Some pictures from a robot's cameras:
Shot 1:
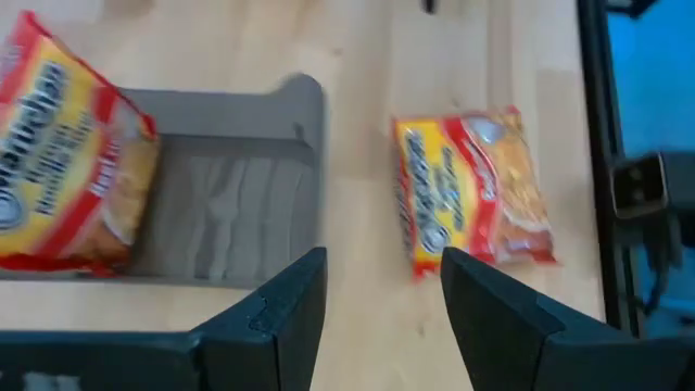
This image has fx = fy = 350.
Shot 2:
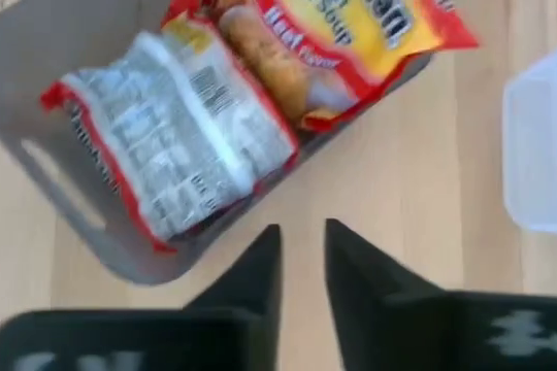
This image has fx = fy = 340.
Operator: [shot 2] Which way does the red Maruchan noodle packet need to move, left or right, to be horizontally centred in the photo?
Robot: right
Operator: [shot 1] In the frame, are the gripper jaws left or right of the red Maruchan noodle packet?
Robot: right
